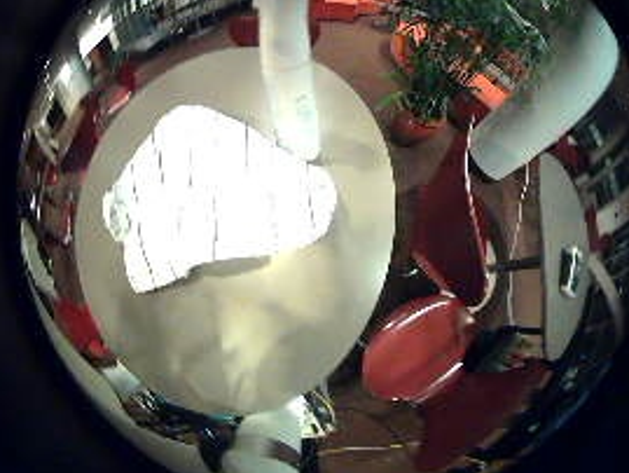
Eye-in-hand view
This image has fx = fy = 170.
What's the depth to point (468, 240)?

28.8cm.

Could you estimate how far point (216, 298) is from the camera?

25.2cm.

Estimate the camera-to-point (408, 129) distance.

96.5cm.

